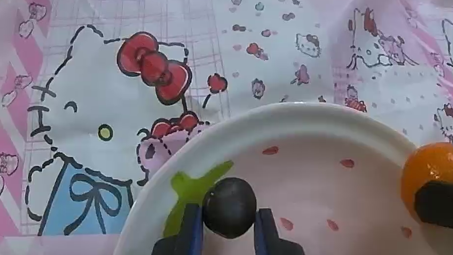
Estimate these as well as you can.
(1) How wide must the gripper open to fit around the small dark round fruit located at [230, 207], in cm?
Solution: Approximately 2.4 cm.
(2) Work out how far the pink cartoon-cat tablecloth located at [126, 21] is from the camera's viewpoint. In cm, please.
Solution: The camera is 18.7 cm from the pink cartoon-cat tablecloth located at [126, 21].
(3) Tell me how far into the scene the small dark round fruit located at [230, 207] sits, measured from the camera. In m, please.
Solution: 0.117 m, roughly.
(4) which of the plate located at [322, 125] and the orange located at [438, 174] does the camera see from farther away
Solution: I think the plate.
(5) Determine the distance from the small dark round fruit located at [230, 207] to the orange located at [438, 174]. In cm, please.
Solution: They're about 9.6 cm apart.
